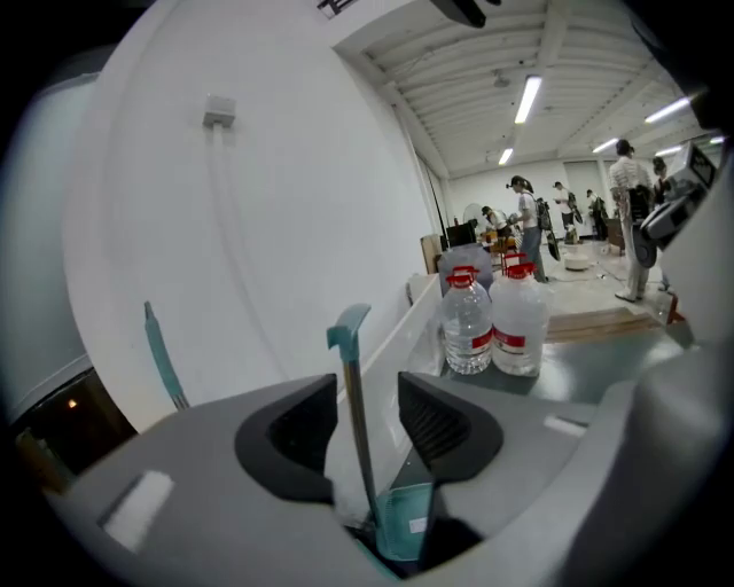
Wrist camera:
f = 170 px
The extra depth of the white wall located at column 288, row 171 over pixel column 226, row 177 is 14.4 cm.
Looking through the camera, pixel column 246, row 386 is about 30.7 cm away.
From the lens, pixel column 458, row 211 is about 491.5 cm away.
Between pixel column 474, row 261 and pixel column 318, row 273, the nearer to the camera turns out to be pixel column 318, row 273.
The distance from the white wall located at column 288, row 171 to pixel column 250, row 206 is 18.7 cm.
The estimated depth of pixel column 360, row 298 from the camera is 68.2 cm.
